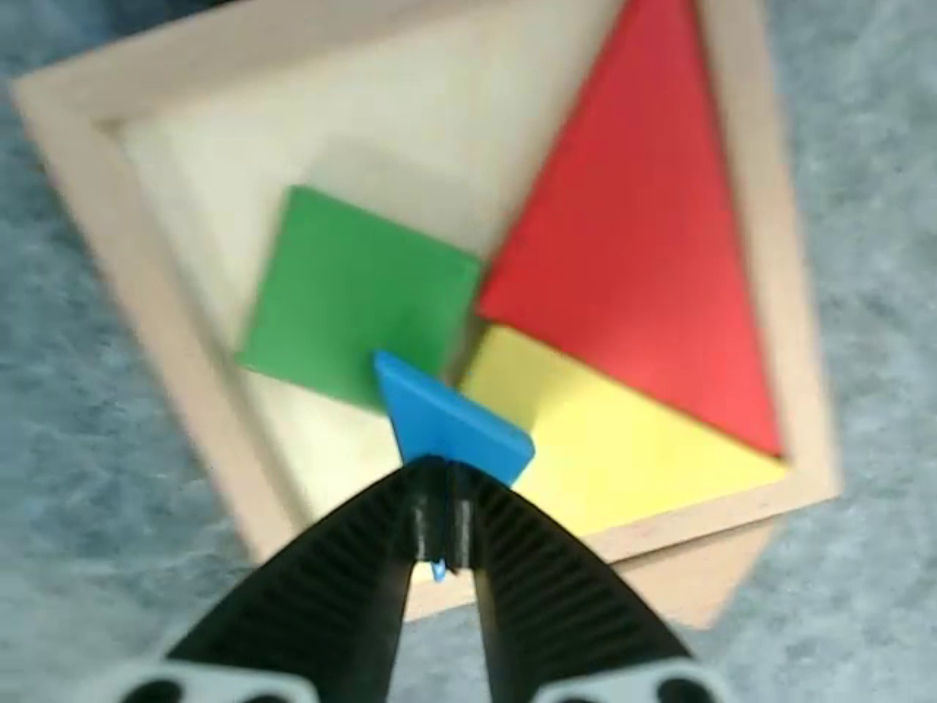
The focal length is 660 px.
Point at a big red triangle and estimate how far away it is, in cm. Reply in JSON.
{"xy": [646, 249], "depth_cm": 12.0}
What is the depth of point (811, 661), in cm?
16.3
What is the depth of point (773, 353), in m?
0.13
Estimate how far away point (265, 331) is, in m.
0.12
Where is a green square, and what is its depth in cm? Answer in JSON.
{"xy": [357, 300], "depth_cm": 11.8}
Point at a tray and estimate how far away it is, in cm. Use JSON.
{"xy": [295, 53], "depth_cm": 10.6}
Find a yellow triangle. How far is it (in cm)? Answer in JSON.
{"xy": [615, 453], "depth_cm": 13.2}
